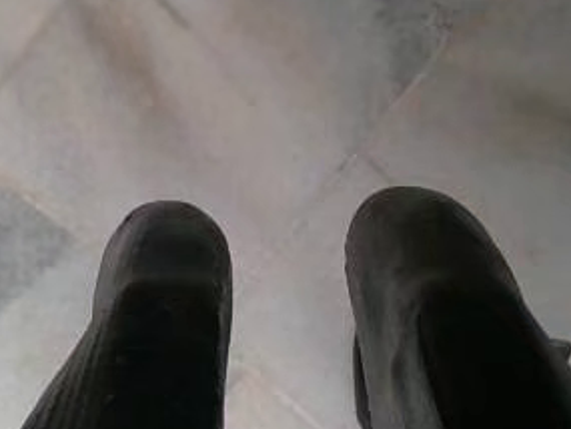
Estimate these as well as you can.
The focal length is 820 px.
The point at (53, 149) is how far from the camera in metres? 0.676
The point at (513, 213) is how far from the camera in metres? 0.656
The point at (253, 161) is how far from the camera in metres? 0.668
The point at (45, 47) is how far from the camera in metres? 0.686
